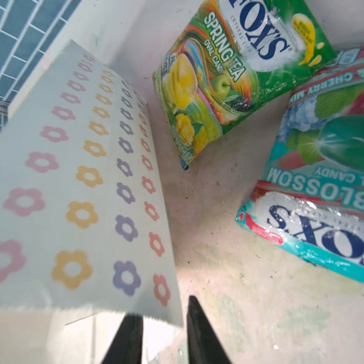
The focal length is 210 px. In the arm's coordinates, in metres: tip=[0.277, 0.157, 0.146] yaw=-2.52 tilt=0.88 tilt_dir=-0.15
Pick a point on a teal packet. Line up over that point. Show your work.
Teal packet: pixel (354, 189)
Going straight down, the gripper lands at: (159, 307)
Offset right in the picture ≈ 0.074 m
Offset up in the picture ≈ 0.053 m
Picture right, in the arm's axes = (cos(yaw), sin(yaw)) = (cos(-2.52), sin(-2.52)) = (-0.813, -0.582)
Picture up, in the arm's axes = (-sin(yaw), cos(yaw)) = (0.582, -0.813)
Move = offset right · picture right + offset up · picture up = 0.074 · (-0.813, -0.582) + 0.053 · (0.582, -0.813) = (-0.029, -0.086) m
Goal = tip + move = (0.277, 0.157) + (-0.029, -0.086) = (0.248, 0.071) m
Distance to move = √((-0.029)² + (-0.086)²) = 0.091 m
Lined up to begin with (within 0.02 m)? 0.091 ≥ 0.02, so no
